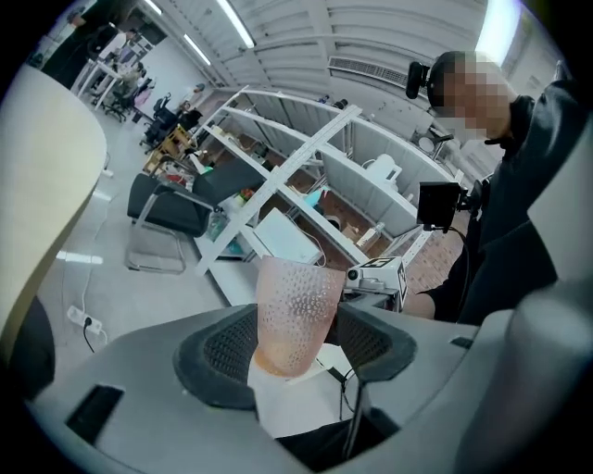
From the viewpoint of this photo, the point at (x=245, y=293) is 1.09 metres away.
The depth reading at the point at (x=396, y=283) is 0.18 metres.
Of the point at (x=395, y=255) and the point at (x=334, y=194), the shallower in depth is the point at (x=395, y=255).
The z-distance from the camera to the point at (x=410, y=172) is 0.95 metres.
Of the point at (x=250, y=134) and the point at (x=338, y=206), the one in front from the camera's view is the point at (x=338, y=206).
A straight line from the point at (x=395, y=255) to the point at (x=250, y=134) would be 2.82 metres long.
